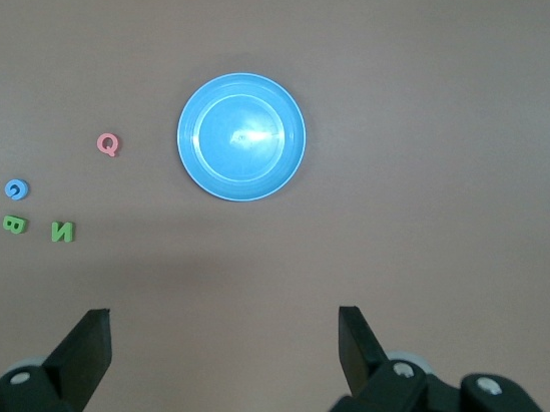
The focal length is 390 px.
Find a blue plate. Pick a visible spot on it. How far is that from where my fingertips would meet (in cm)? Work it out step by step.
Where the fingertips would meet: pixel (224, 314), depth ≈ 16.4 cm
Blue plate: pixel (241, 126), depth ≈ 61.5 cm
Forward = object depth - fingertip depth = 61.5 - 16.4 = 45.1 cm
Right of the fingertips ≈ -0.2 cm
Down from the fingertips ≈ -13.3 cm
Total distance = √(forward² + right² + down²) = √(45.1² + (-0.2)² + (-13.3)²) = 47.0 cm
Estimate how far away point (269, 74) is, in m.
0.623
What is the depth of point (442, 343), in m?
0.630
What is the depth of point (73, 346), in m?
0.120
